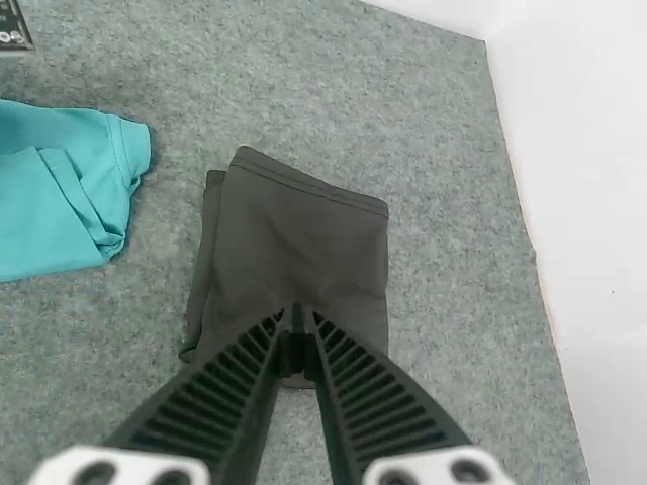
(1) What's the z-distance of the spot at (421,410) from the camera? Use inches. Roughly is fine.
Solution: 3
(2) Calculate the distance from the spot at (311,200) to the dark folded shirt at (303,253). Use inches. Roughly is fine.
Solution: 2
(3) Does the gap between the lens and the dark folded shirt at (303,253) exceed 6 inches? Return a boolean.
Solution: true
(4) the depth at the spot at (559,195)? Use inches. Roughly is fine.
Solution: 20
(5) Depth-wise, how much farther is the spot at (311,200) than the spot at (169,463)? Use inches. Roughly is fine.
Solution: 12
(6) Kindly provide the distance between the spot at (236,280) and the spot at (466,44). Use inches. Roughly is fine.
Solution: 18
